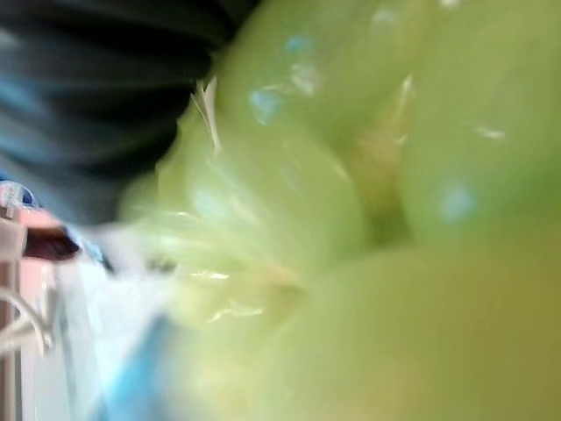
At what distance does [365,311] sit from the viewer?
0.063 metres

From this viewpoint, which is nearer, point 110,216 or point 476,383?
point 476,383

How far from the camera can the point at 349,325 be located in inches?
2.70

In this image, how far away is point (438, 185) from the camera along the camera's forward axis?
52mm

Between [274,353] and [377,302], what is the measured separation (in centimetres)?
3.9

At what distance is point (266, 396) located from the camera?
8.4 centimetres

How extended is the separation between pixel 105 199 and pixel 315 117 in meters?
0.060

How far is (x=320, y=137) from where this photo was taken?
0.198 ft

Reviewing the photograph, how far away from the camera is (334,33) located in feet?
0.185

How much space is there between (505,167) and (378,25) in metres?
0.035

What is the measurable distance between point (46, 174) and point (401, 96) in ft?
0.269

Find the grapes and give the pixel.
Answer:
[351, 220]

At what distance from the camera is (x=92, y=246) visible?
4.45 inches

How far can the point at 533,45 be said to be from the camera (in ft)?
0.142

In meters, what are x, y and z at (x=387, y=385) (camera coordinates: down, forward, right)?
(0.063, 0.108, 0.047)

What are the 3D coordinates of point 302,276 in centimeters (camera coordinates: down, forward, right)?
(1.3, 6.8, 0.9)

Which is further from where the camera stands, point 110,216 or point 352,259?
point 110,216
